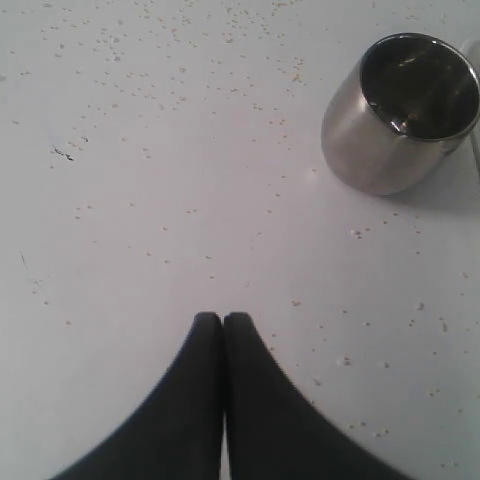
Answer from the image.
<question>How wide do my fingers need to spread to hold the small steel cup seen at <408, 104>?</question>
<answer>6.5 cm</answer>
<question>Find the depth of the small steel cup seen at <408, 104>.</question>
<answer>29.5 cm</answer>
